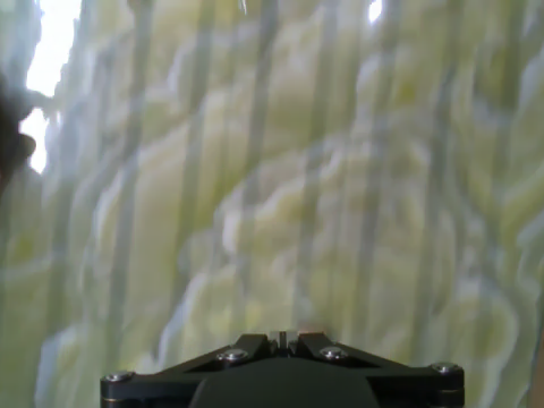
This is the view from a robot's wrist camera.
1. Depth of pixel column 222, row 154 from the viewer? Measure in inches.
13.3 inches
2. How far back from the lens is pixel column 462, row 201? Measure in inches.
13.0 inches
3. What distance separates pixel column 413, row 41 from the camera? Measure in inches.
13.0 inches
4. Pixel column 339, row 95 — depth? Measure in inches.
13.1 inches
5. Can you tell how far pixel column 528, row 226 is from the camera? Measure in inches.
12.9 inches
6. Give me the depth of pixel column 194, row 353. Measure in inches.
13.5 inches
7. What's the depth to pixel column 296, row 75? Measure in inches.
13.1 inches
